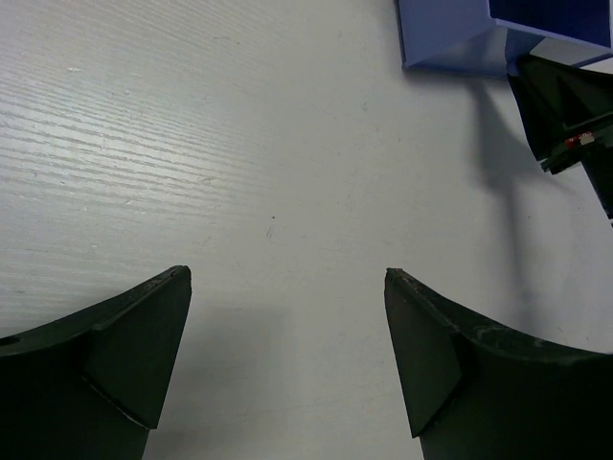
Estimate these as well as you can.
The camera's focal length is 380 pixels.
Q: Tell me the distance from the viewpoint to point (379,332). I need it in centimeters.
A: 28 cm.
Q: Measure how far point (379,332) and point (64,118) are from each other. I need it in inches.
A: 9 in.
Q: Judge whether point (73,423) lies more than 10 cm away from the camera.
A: No.
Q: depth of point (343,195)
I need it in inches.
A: 10 in.
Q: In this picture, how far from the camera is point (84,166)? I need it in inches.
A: 7 in.
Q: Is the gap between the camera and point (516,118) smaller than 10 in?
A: No.
